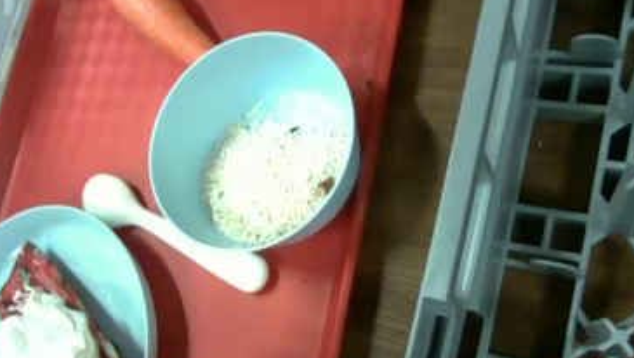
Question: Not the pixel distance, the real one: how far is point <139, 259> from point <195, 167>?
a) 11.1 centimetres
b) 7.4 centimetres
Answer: b

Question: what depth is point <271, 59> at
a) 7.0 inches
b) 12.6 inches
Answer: b

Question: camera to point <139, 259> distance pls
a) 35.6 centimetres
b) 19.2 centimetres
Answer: a

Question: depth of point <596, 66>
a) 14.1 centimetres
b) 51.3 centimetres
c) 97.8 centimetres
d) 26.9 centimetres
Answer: d

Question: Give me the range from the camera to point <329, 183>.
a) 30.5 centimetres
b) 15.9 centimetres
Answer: a

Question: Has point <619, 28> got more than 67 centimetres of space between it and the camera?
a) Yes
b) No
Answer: b

